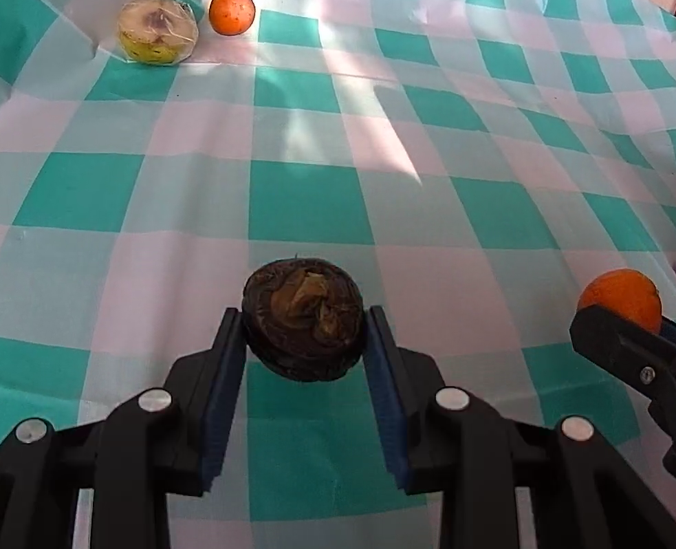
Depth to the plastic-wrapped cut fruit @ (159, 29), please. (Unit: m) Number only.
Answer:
0.235
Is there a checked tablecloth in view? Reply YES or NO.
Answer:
YES
